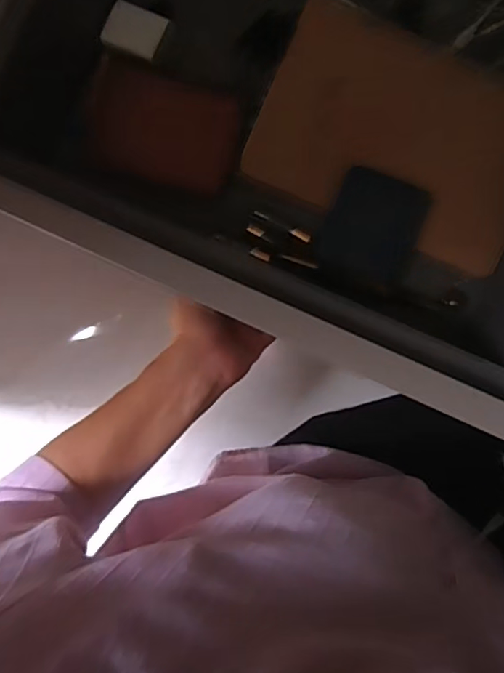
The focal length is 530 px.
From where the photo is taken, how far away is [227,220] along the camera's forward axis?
0.400 m

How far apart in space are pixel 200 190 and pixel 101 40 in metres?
0.138

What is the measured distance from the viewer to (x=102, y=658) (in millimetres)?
181

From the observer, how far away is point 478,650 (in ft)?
0.779

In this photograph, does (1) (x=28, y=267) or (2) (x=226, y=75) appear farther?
(1) (x=28, y=267)

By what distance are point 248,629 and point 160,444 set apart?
0.211 metres

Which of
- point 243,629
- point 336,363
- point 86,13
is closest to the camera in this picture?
point 243,629

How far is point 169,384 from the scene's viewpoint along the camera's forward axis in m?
0.404

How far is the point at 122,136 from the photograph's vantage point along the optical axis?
1.270ft

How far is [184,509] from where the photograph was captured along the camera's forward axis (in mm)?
388

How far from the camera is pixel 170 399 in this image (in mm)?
401

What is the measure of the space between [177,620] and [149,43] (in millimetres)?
376

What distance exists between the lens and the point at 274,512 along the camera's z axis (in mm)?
287

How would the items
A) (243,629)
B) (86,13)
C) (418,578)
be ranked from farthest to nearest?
(86,13) → (418,578) → (243,629)

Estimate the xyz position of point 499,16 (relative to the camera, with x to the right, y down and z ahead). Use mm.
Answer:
(183, -238, 372)

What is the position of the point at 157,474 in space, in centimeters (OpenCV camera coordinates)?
(-11.0, 15.6, 63.3)

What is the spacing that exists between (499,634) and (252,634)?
120 mm

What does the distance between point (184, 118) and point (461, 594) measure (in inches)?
13.75

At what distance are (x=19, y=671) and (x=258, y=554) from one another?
107 millimetres

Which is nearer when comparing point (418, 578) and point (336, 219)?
point (418, 578)

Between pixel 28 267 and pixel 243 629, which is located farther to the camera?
pixel 28 267

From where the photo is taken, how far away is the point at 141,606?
0.207 meters

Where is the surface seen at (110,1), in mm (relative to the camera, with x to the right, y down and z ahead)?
(-108, -254, 375)
